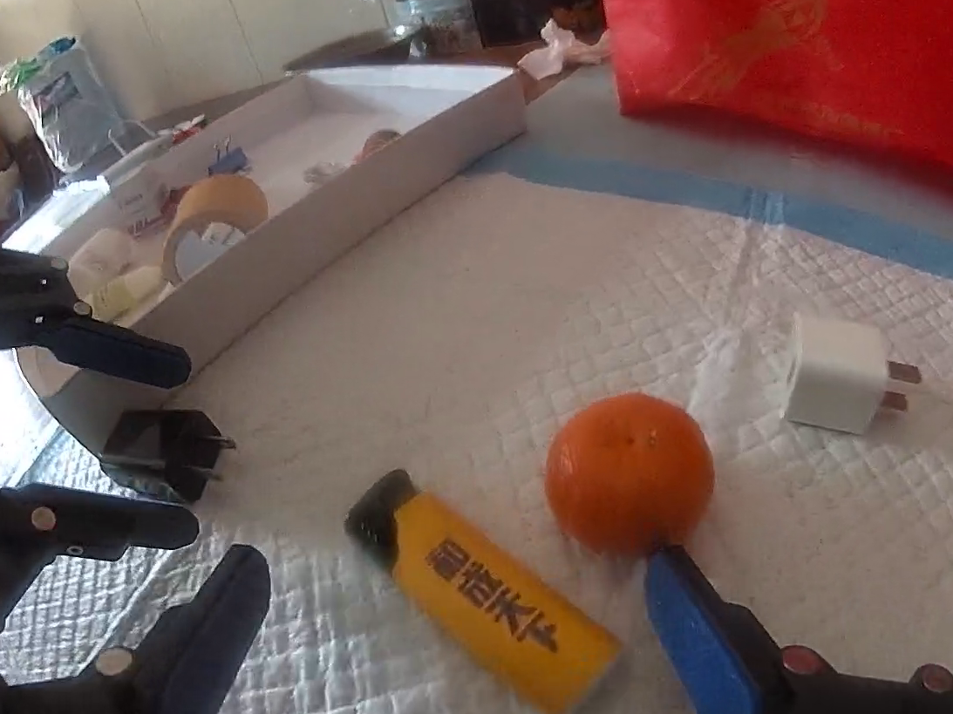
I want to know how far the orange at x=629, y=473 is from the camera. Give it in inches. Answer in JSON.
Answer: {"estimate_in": 4.4}
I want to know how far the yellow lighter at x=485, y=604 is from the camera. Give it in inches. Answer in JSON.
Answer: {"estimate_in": 4.5}
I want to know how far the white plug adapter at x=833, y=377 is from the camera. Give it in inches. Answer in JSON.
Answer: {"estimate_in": 4.7}
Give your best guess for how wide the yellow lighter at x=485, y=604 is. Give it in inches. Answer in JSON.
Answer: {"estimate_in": 0.9}
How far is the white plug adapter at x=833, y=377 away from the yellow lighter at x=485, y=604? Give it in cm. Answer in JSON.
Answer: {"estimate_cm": 10.8}
